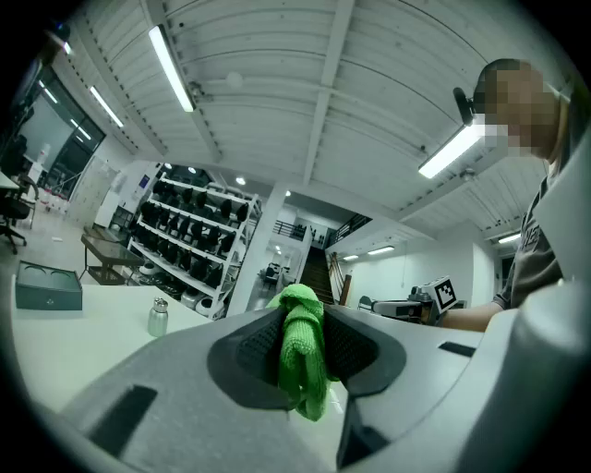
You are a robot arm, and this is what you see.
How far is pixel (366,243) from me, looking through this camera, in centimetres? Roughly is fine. Roughly 458 cm.
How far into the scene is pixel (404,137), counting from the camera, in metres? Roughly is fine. Roughly 1.22 m.
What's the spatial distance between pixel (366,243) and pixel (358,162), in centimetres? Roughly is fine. Roughly 334 cm.
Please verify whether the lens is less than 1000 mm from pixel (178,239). No.
